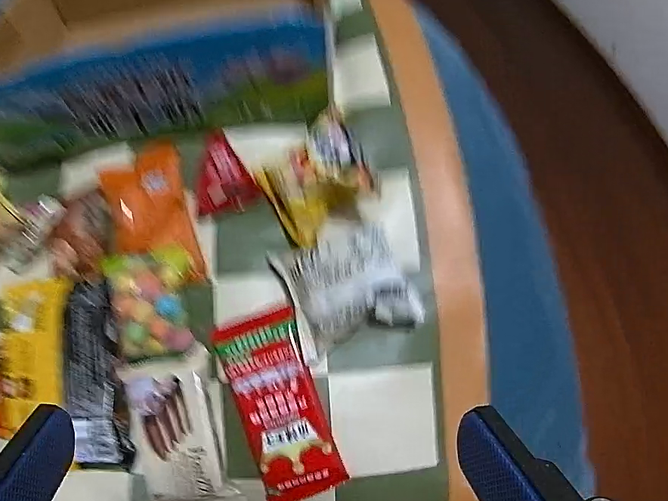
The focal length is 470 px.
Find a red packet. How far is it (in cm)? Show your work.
Location: (279, 404)
Endpoints: (240, 418), (318, 393)
Span in the image = √((318 − 240)² + (418 − 393)²) = 82 px
Actual span ≈ 5.6 cm
Distance from the camera = focal length × actual span / span in the image = 470 × 5.6 / 82 = 32.1 cm
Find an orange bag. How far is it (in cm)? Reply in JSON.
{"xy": [151, 207], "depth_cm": 35.9}
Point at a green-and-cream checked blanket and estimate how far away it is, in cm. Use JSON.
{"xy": [373, 412], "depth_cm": 30.7}
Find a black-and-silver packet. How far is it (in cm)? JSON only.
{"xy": [93, 366], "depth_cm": 33.1}
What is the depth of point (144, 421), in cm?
31.7
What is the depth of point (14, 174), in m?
0.422
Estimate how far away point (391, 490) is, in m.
0.297
